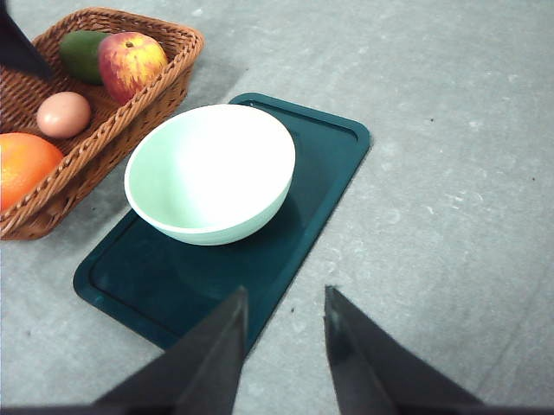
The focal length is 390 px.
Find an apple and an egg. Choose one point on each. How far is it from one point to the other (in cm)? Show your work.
Apple: pixel (132, 58), depth ≈ 38.1 cm
Egg: pixel (64, 112), depth ≈ 39.5 cm
Difference in the image plane ≈ 8.8 cm
Depth difference = 39.5 − 38.1 = 1.4 cm
Total distance = √(difference in the image plane² + depth difference²) = √(8.8² + 1.4²) = 8.9 cm
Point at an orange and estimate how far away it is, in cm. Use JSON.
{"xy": [29, 157], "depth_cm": 32.7}
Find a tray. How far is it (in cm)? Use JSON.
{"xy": [157, 283], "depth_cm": 31.6}
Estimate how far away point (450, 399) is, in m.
0.068
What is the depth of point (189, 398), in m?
0.069
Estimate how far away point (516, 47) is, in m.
0.449
